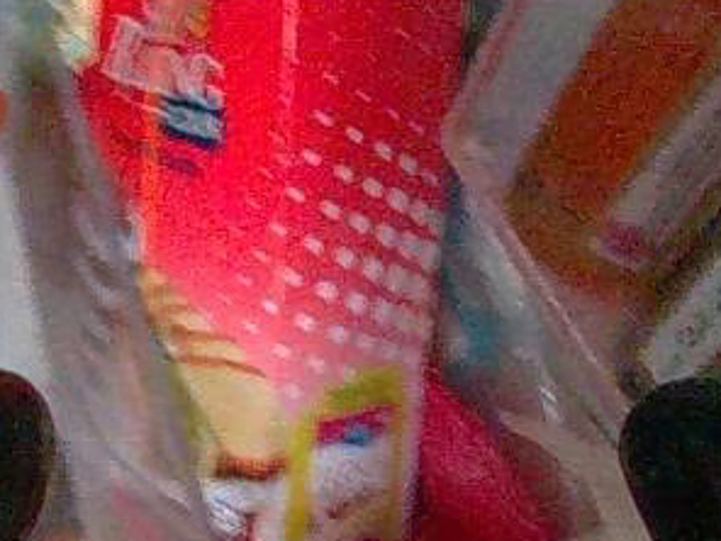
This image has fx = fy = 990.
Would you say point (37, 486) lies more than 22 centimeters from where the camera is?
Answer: No.
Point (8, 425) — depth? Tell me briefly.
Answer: Roughly 9.2 centimeters from the viewpoint.
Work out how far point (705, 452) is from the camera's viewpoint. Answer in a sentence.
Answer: That's 8.9 centimeters.
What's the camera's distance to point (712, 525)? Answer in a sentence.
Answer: It's 9.1 centimeters away.
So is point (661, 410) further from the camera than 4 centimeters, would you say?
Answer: Yes.
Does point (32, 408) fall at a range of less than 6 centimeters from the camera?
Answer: No.
